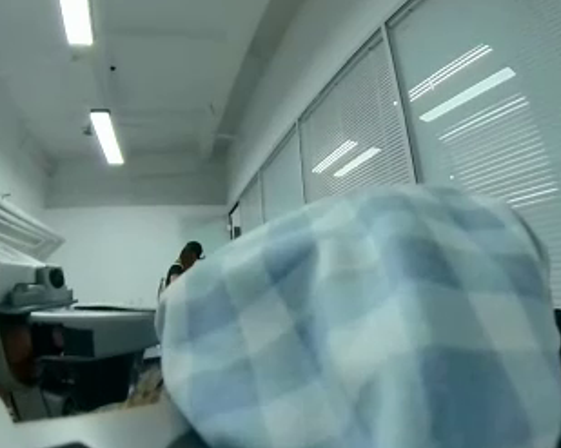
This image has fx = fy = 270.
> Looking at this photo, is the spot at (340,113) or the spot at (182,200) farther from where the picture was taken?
Of the spot at (340,113) and the spot at (182,200), the more remote from the camera is the spot at (182,200).
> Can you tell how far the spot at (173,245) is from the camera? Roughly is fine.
From where the picture was taken, the spot at (173,245) is about 4.6 m away.
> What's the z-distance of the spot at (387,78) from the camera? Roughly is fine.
In this image, the depth of the spot at (387,78) is roughly 1.2 m.
